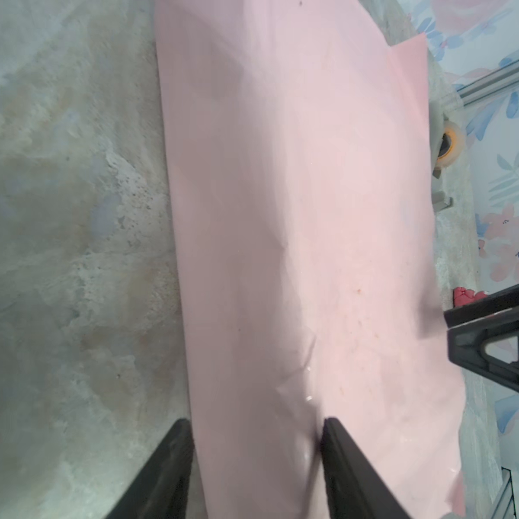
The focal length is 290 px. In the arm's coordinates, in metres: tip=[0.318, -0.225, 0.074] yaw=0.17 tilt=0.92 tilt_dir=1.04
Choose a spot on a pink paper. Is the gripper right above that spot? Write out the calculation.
Pink paper: at (296, 105)
Going straight down, the gripper lands at: (171, 397)
Error right in the picture: about 0.000 m
Error up in the picture: about 0.100 m
Picture right, in the arm's axes = (cos(yaw), sin(yaw)) = (cos(0.17), sin(0.17)) = (0.986, 0.169)
Picture up, in the arm's axes = (-sin(yaw), cos(yaw)) = (-0.169, 0.986)
Move = error right * picture right + error up * picture up = 0.000 * (0.986, 0.169) + 0.100 * (-0.169, 0.986) = (-0.017, 0.099) m
Target = tip + move = (0.318, -0.225) + (-0.017, 0.099) = (0.301, -0.126) m
Distance to move = sqrt((-0.017)^2 + 0.099^2) = 0.100 m
Lined up (within 0.02 m)? 0.100 >= 0.02, so no
